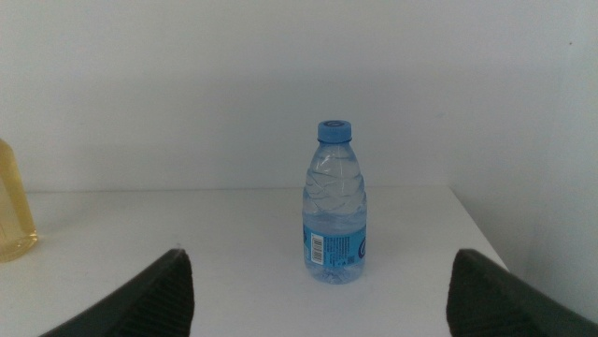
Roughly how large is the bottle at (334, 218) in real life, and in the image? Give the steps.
Real size ≈ 16.0 cm
Opposite edges: (334, 121), (334, 283)
Size in the image = 283 − 121 = 162 px
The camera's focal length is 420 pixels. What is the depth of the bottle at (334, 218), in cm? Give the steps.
Distance from the camera = focal length × real size / size in the image = 420 × 16.0 / 162 = 41.5 cm
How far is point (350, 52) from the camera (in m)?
0.563
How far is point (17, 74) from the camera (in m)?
0.587
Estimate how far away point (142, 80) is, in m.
0.586
